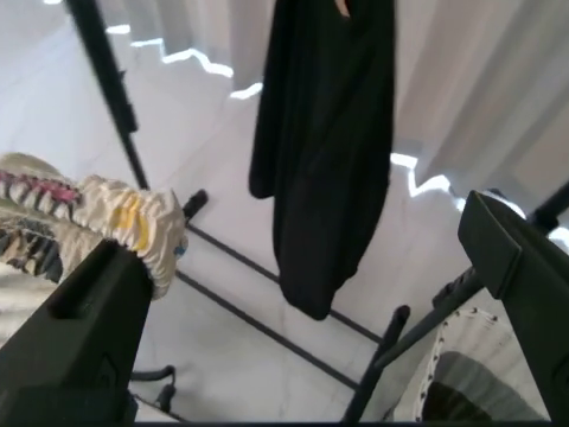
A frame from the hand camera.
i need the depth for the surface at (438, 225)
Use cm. 129.1 cm
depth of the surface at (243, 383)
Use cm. 100.4 cm
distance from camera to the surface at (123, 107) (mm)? 772 mm
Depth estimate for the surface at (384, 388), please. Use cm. 98.4 cm
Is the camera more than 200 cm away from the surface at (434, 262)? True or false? false
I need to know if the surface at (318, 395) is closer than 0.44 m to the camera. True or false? false
